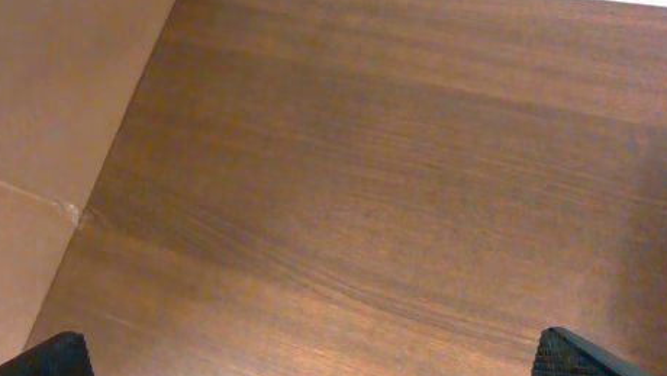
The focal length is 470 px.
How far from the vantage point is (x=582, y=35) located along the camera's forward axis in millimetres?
553

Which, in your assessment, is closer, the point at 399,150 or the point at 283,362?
the point at 283,362

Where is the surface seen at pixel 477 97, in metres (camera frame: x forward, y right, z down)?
(0.550, 0.166, -0.104)

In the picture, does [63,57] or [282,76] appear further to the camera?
[282,76]

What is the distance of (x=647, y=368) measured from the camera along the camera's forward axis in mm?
439

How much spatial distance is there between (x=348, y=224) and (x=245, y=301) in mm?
143

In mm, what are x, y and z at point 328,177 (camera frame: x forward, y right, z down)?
(551, -6, -12)

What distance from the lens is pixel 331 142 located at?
56.4cm

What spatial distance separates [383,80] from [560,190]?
23.6 cm

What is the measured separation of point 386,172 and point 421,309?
15.6 cm

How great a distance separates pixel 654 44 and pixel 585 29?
0.07m

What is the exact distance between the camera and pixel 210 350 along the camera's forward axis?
0.51 meters

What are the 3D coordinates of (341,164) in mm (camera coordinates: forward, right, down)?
(553, 9, -27)

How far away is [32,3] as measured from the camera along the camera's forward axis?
18.14 inches

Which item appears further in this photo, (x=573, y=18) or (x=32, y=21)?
(x=573, y=18)

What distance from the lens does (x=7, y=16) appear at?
438 millimetres

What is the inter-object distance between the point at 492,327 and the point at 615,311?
0.12 m

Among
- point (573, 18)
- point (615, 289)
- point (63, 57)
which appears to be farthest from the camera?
point (573, 18)

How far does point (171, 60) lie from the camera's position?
646 millimetres

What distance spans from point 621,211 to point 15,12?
63.4cm

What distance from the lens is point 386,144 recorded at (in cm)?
55.2

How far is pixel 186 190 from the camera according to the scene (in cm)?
57.8

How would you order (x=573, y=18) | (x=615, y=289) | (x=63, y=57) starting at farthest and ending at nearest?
1. (x=573, y=18)
2. (x=63, y=57)
3. (x=615, y=289)
